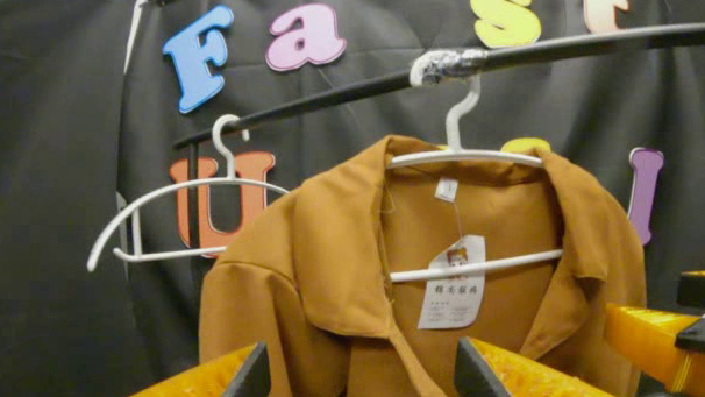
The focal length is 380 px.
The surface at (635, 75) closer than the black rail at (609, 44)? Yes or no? No.
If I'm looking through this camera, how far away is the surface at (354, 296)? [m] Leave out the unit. 0.207
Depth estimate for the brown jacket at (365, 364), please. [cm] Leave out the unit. 23.0
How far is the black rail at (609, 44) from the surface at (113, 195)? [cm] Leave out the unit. 105.6
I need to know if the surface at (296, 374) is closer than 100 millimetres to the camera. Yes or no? No.
